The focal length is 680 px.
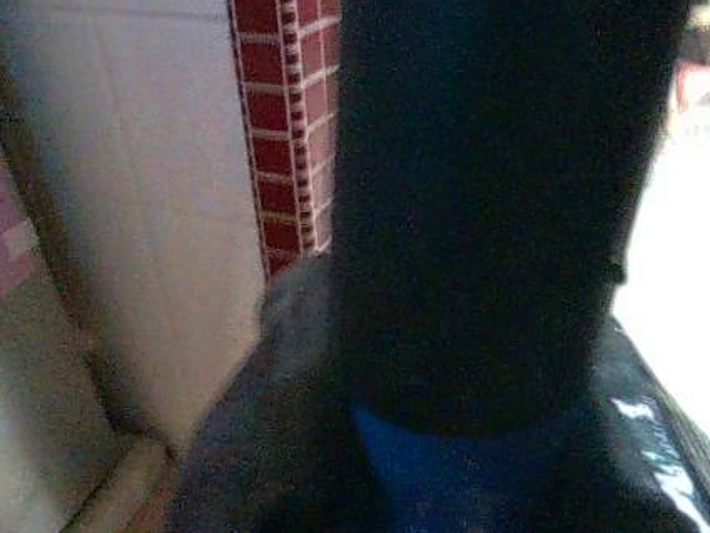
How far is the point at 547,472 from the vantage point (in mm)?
64

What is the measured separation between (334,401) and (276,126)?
646 millimetres

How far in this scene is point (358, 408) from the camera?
61 mm

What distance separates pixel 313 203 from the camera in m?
0.731

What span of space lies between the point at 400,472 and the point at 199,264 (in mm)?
817

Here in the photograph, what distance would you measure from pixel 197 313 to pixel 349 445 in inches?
34.23

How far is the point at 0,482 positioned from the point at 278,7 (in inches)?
25.84

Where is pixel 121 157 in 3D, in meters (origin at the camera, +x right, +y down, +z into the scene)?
(-0.278, -0.130, 0.816)

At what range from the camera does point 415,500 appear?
0.062m

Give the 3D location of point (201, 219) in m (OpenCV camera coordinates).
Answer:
(-0.181, -0.056, 0.810)

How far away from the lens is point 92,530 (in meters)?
0.965

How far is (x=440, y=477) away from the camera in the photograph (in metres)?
0.061

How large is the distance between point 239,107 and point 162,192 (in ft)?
0.596

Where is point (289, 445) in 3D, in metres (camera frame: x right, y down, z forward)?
(-0.006, 0.016, 0.062)

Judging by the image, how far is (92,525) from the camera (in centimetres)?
96.8

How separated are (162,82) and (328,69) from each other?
0.582 feet

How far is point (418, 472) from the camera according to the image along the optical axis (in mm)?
61

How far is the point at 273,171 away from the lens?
0.721 m
